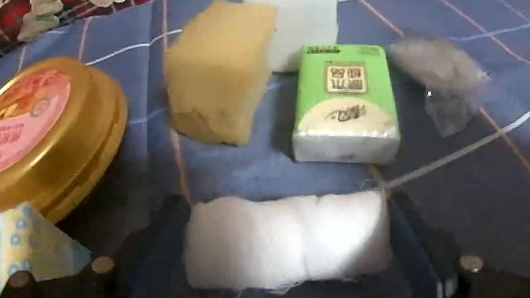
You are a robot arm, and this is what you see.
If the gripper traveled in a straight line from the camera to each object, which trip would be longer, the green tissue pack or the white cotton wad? the green tissue pack
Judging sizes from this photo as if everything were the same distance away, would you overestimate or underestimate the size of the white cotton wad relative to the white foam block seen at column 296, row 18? overestimate
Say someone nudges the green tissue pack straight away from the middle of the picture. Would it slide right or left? right
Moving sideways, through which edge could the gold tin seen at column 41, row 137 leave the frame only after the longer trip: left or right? right
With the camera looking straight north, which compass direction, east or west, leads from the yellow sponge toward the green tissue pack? east
